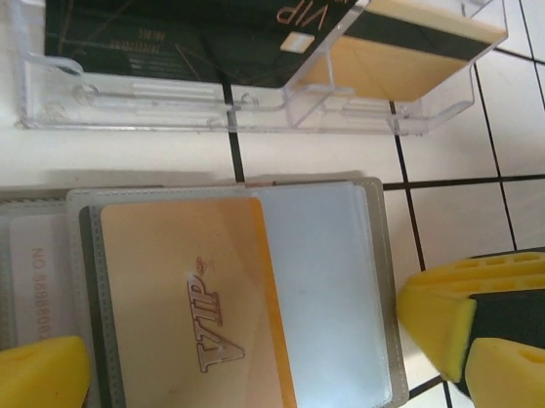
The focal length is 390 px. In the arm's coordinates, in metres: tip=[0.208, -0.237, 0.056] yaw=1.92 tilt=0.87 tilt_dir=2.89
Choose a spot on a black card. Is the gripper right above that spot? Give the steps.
Black card: pixel (178, 19)
Going straight down, the gripper lands at: (222, 344)
Gap right in the image: about -0.025 m
Gap up in the image: about 0.094 m
Image right, in the arm's axes = (cos(yaw), sin(yaw)) = (cos(1.92), sin(1.92)) = (-0.342, 0.940)
Image up, in the arm's axes = (-sin(yaw), cos(yaw)) = (-0.940, -0.342)
Move = gap right * image right + gap up * image up = -0.025 * (-0.342, 0.940) + 0.094 * (-0.940, -0.342) = (-0.080, -0.056) m
Goal = tip + move = (0.208, -0.237) + (-0.080, -0.056) = (0.128, -0.293) m
Distance to move = sqrt((-0.080)^2 + (-0.056)^2) = 0.098 m
Lined up (within 0.02 m)? 0.098 >= 0.02, so no
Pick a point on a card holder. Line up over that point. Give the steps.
Card holder: pixel (381, 272)
Going straight down, the gripper lands at: (222, 344)
Gap right in the image: about 0.081 m
Gap up in the image: about 0.026 m
Image right, in the arm's axes = (cos(yaw), sin(yaw)) = (cos(1.92), sin(1.92)) = (-0.342, 0.940)
Image up, in the arm's axes = (-sin(yaw), cos(yaw)) = (-0.940, -0.342)
Move = gap right * image right + gap up * image up = 0.081 * (-0.342, 0.940) + 0.026 * (-0.940, -0.342) = (-0.052, 0.067) m
Goal = tip + move = (0.208, -0.237) + (-0.052, 0.067) = (0.156, -0.170) m
Distance to move = sqrt((-0.052)^2 + 0.067^2) = 0.085 m
Lined up to begin with (within 0.02 m)? 0.085 >= 0.02, so no
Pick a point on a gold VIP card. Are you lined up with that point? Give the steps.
Gold VIP card: pixel (191, 311)
Going straight down, the gripper lands at: (222, 344)
Gap right in the image: about -0.011 m
Gap up in the image: about 0.010 m
Image right, in the arm's axes = (cos(yaw), sin(yaw)) = (cos(1.92), sin(1.92)) = (-0.342, 0.940)
Image up, in the arm's axes = (-sin(yaw), cos(yaw)) = (-0.940, -0.342)
Move = gap right * image right + gap up * image up = -0.011 * (-0.342, 0.940) + 0.010 * (-0.940, -0.342) = (-0.006, -0.014) m
Goal = tip + move = (0.208, -0.237) + (-0.006, -0.014) = (0.202, -0.251) m
Distance to move = sqrt((-0.006)^2 + (-0.014)^2) = 0.015 m
Lined up (within 0.02 m)? 0.015 < 0.02, so yes
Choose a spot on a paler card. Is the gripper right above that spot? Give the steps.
Paler card: pixel (30, 262)
Going straight down, the gripper lands at: (222, 344)
Gap right in the image: about -0.053 m
Gap up in the image: about 0.025 m
Image right, in the arm's axes = (cos(yaw), sin(yaw)) = (cos(1.92), sin(1.92)) = (-0.342, 0.940)
Image up, in the arm's axes = (-sin(yaw), cos(yaw)) = (-0.940, -0.342)
Move = gap right * image right + gap up * image up = -0.053 * (-0.342, 0.940) + 0.025 * (-0.940, -0.342) = (-0.005, -0.058) m
Goal = tip + move = (0.208, -0.237) + (-0.005, -0.058) = (0.203, -0.295) m
Distance to move = sqrt((-0.005)^2 + (-0.058)^2) = 0.058 m
Lined up (within 0.02 m)? 0.058 >= 0.02, so no
